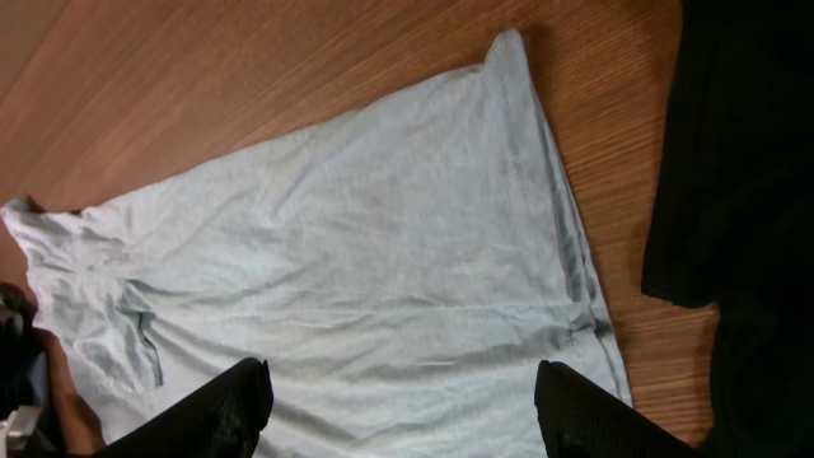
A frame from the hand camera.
Forward distance along the gripper's pointing direction, fingertips to the black garment at pixel (x=730, y=242)?
Answer:
11.3 cm.
How far to the side of the end effector does the black garment at pixel (x=730, y=242) lie?
Answer:
Right: 16.4 cm.
